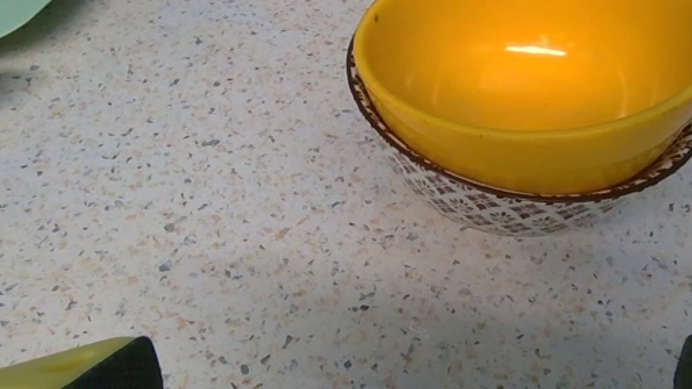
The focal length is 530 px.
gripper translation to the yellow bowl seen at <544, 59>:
right by 4.9 cm, up by 1.9 cm, forward by 13.3 cm
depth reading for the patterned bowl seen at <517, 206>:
14.6 cm
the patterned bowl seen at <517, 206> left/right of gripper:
right
